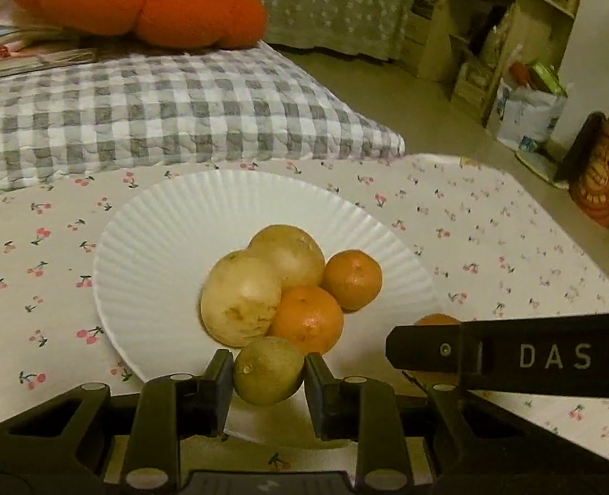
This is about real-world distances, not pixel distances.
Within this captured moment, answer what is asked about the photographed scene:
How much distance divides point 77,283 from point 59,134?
151 mm

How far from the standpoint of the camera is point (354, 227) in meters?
0.297

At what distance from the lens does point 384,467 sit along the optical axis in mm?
63

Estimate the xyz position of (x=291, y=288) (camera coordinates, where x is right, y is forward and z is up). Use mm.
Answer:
(-7, 222, -22)

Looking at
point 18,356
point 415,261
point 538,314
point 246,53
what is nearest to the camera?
point 18,356

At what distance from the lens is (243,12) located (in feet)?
1.459

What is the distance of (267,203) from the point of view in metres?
0.290

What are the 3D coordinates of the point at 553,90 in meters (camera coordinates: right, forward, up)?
(1.030, 1.343, 0.647)

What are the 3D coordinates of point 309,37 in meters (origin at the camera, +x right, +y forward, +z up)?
(0.044, 1.930, 1.100)

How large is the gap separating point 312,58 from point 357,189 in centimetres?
184.4

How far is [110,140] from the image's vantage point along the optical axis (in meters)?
0.318

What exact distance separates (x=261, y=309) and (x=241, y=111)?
0.785ft

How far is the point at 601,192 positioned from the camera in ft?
3.965

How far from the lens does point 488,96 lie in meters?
1.611

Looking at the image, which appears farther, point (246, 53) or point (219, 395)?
point (246, 53)

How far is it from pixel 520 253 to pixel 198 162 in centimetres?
32.3

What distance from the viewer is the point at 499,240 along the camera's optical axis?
375mm

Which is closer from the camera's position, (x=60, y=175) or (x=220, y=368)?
(x=220, y=368)

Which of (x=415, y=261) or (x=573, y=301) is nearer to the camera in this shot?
(x=415, y=261)

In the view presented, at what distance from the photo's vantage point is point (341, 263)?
244mm

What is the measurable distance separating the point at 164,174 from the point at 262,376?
0.249 meters

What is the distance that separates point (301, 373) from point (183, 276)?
120mm

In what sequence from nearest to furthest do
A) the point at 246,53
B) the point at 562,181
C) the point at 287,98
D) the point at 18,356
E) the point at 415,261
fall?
the point at 18,356
the point at 415,261
the point at 287,98
the point at 246,53
the point at 562,181
